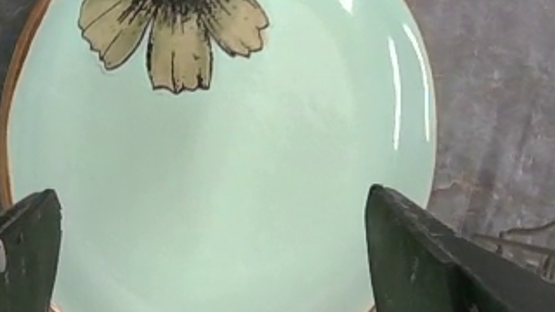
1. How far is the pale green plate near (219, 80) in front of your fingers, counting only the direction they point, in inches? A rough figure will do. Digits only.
4
